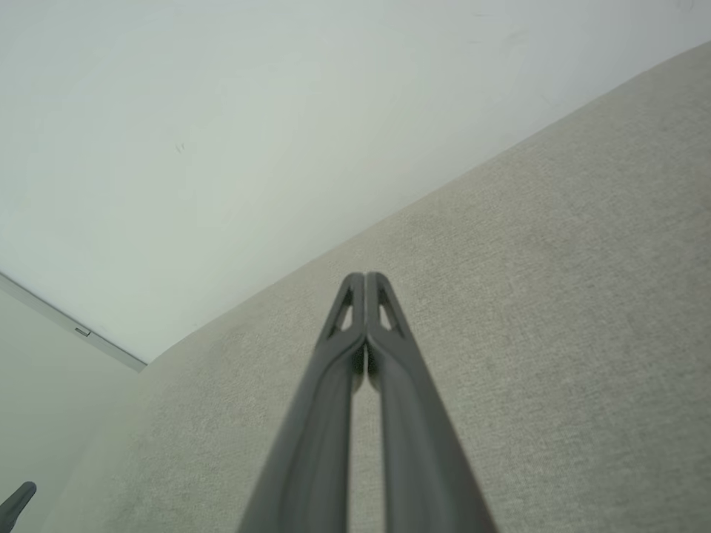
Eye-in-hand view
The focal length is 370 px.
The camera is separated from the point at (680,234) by 8.4 inches.
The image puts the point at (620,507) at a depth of 6.0 inches.
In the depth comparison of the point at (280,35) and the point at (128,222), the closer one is the point at (280,35).
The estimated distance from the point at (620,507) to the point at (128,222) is 34.6 inches.
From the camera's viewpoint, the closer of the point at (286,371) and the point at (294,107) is the point at (286,371).
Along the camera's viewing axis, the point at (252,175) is 26.3 inches out.
